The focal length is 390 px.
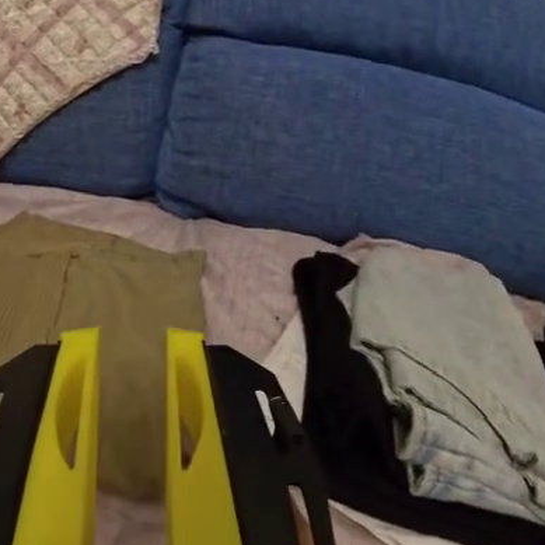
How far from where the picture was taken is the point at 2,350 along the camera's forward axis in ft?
1.80

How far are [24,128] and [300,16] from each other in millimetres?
883

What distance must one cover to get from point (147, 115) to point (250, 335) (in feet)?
2.53

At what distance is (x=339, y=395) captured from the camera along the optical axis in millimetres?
523

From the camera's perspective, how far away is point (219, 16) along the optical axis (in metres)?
1.08

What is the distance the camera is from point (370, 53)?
109.8 cm

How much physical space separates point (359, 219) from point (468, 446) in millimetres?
683

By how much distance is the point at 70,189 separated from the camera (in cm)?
114.5

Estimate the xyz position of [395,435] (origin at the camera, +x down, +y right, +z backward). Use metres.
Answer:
(0.222, 0.189, -0.542)

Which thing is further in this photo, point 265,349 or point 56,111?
point 56,111

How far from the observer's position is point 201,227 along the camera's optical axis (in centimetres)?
110.7

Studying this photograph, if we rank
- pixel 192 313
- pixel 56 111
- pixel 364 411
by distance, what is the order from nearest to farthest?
1. pixel 364 411
2. pixel 192 313
3. pixel 56 111

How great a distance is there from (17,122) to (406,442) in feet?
4.21

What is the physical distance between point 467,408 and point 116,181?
3.582ft

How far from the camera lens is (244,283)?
2.987ft

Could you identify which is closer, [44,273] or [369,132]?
[44,273]

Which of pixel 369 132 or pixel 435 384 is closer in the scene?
pixel 435 384

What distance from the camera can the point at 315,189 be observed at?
107.8 cm

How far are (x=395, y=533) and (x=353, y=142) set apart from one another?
90.8 centimetres

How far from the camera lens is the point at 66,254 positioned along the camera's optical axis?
83.0cm

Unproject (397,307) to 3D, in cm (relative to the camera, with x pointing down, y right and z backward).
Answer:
(6.5, 25.9, -81.6)

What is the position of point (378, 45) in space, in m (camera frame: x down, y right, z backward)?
(-0.652, 0.340, -1.078)

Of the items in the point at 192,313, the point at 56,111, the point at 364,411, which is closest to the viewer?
the point at 364,411
